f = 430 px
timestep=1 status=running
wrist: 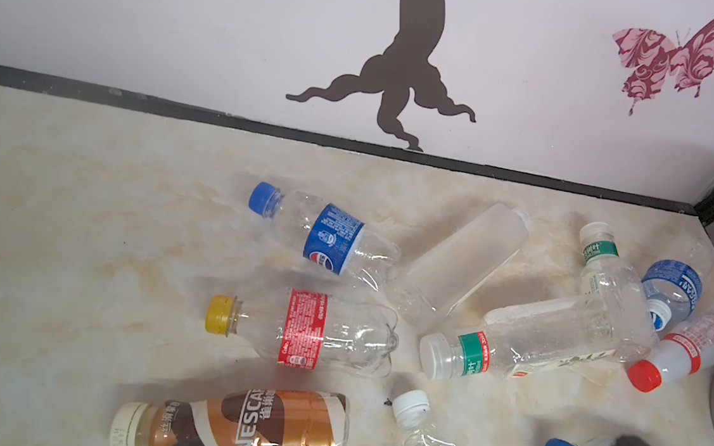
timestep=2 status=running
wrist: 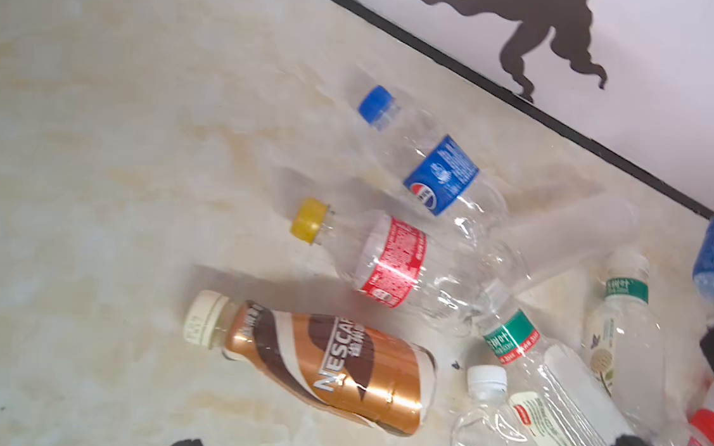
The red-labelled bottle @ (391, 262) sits 0.302 m from the camera.
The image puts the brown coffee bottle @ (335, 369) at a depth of 0.268 m.
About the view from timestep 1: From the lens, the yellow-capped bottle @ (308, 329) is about 0.354 m away.
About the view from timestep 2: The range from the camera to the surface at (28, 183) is 0.299 m.
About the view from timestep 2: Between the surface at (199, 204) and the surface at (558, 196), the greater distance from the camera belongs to the surface at (558, 196).
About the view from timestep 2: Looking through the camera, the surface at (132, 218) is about 0.312 m away.
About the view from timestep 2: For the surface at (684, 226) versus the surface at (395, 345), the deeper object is the surface at (684, 226).
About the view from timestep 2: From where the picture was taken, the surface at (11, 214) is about 0.290 m away.
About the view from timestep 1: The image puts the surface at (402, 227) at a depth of 0.508 m.
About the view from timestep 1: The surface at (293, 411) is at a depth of 0.316 m.
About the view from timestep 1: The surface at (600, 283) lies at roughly 0.475 m from the camera.
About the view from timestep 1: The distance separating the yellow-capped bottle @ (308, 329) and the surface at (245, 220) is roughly 0.159 m.
